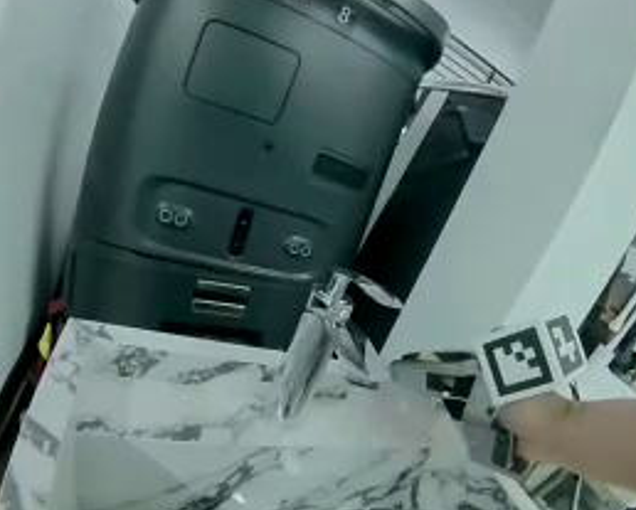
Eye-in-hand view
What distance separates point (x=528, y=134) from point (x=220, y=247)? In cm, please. 56.4 cm
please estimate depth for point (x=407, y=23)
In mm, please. 608 mm
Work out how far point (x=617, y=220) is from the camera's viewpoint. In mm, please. 504 mm
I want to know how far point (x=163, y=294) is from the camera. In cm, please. 66.0 cm
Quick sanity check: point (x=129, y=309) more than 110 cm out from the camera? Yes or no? no
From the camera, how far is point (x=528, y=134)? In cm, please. 57.5 cm
